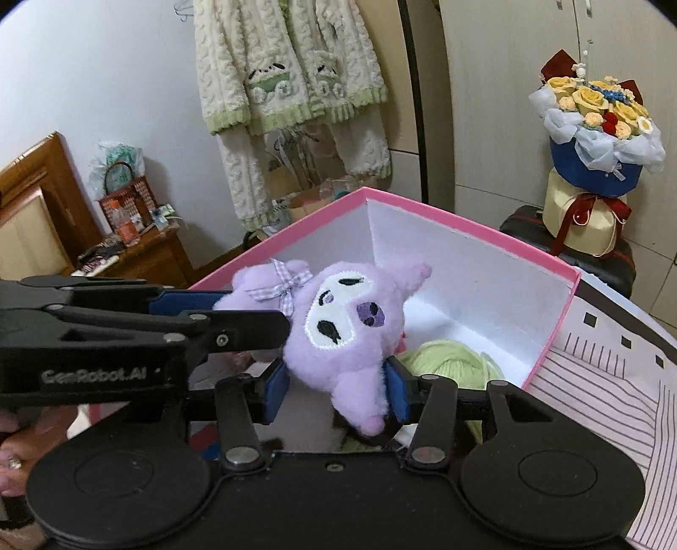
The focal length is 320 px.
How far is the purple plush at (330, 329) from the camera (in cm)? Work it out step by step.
Physical size ~ 5.0 cm
Edge pixels: (292, 318), (395, 349)
Size in the image = sqrt((395 - 292)**2 + (349 - 318)**2) = 108 px
Depth = focal length * physical size / size in the image = 320 * 5.0 / 108 = 14.8 cm
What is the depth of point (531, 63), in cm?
47.3
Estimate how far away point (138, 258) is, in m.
0.93
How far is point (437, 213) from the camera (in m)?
0.23
